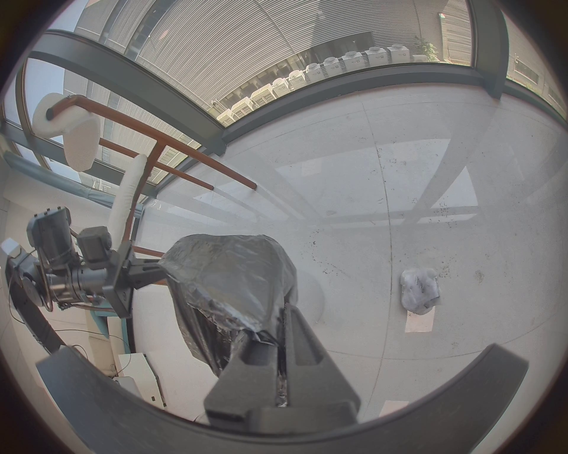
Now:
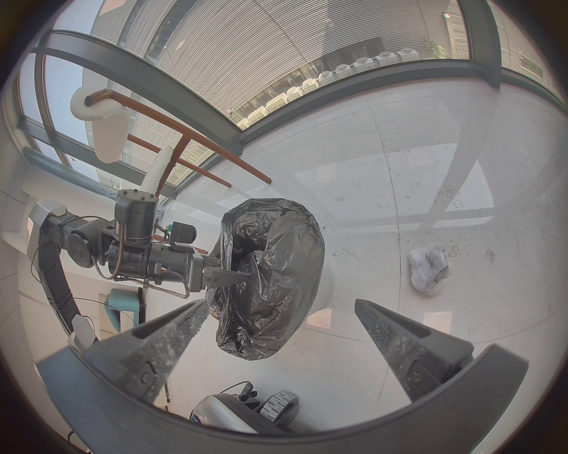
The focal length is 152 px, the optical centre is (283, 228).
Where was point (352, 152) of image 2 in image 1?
[345, 159]
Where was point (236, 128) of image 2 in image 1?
[219, 124]
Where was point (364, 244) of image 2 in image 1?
[356, 263]
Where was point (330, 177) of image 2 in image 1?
[321, 187]
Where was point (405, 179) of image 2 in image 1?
[401, 195]
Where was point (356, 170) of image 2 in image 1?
[349, 181]
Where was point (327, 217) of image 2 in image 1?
[317, 231]
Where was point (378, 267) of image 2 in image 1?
[369, 286]
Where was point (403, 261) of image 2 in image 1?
[395, 281]
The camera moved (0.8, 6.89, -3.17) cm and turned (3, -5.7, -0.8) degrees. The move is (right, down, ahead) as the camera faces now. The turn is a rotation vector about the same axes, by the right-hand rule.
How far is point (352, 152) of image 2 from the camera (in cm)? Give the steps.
In image 1: (345, 159)
Lens distortion: too large to triangulate
Depth by eye ~ 46.5 cm
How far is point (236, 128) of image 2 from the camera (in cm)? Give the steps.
In image 1: (219, 124)
Lens distortion: too large to triangulate
Depth by eye ~ 88.7 cm
